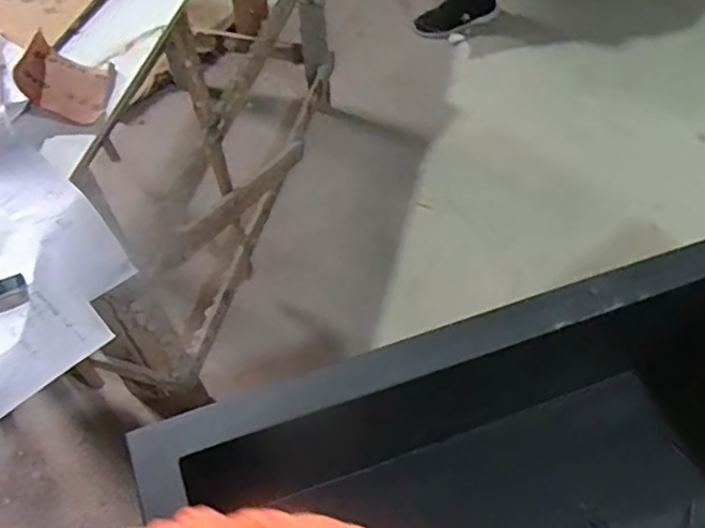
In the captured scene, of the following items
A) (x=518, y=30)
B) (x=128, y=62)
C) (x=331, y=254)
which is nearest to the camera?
(x=128, y=62)

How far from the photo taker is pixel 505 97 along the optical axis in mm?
1972

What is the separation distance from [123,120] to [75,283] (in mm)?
1316

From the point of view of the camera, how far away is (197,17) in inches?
73.36

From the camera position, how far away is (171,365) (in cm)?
124.2

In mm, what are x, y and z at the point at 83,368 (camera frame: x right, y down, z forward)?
(-571, 222, 1367)

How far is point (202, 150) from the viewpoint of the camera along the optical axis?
1170mm

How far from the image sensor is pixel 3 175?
29.23 inches

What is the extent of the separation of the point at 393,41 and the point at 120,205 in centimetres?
93.3

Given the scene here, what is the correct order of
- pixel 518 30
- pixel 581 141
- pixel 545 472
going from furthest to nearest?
pixel 518 30
pixel 581 141
pixel 545 472

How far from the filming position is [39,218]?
0.723 metres

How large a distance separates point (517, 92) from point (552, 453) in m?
1.593

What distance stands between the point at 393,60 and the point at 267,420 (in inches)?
67.20

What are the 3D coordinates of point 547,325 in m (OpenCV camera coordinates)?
(0.142, 0.045, 0.481)

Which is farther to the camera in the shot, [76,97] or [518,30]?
[518,30]

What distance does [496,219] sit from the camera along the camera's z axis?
1.679m

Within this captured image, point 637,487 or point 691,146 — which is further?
point 691,146

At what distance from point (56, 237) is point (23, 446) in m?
0.944

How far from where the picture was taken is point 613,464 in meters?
0.576

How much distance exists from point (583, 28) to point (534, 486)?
193.7 cm

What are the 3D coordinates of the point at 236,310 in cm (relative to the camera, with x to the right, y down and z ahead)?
(-29.5, 12.0, 166.0)

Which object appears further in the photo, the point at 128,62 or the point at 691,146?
the point at 691,146

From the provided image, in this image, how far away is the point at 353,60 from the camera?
1914 mm
